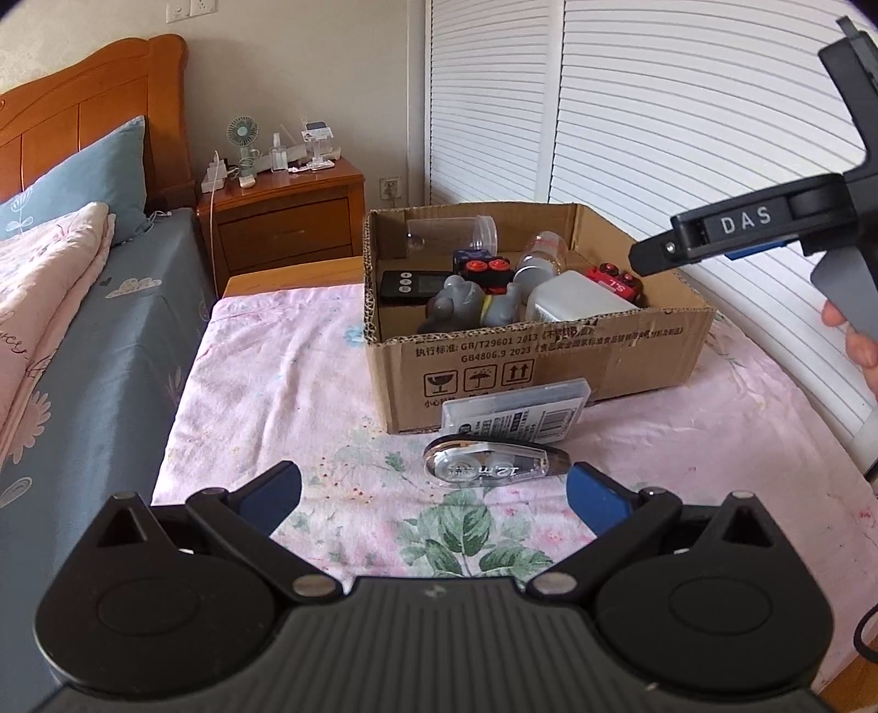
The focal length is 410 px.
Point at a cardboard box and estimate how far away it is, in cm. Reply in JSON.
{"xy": [638, 350], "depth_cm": 25.6}
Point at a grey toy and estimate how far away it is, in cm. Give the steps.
Position in the image: (459, 307)
Edges: (428, 304), (518, 299)
Span in the image = √((518 - 428)² + (304 - 299)²) = 90 px
True span ≈ 6.7 cm
Distance = focal length · true span / span in the image = 410 · 6.7 / 90 = 30.5 cm
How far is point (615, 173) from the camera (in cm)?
61.6
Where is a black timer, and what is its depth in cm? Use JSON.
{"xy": [400, 286], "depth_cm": 36.7}
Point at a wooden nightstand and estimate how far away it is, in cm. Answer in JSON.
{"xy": [294, 219], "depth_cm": 103.3}
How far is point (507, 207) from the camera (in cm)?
42.5
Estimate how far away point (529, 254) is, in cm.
35.6
